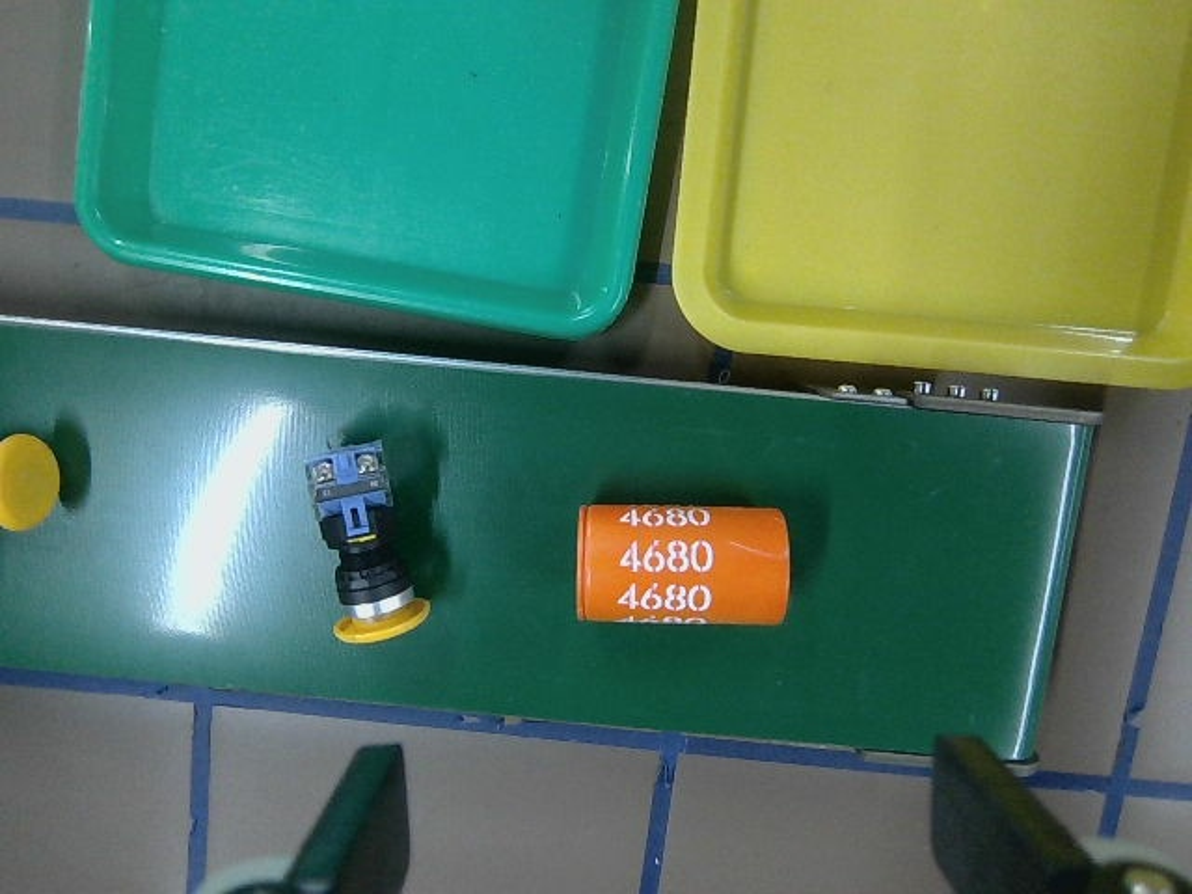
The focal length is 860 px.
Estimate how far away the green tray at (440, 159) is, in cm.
38.2
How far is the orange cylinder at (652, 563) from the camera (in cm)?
32.3
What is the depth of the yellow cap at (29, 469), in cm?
34.6
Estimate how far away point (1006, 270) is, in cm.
40.9
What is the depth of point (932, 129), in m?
0.399
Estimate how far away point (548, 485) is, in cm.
35.9
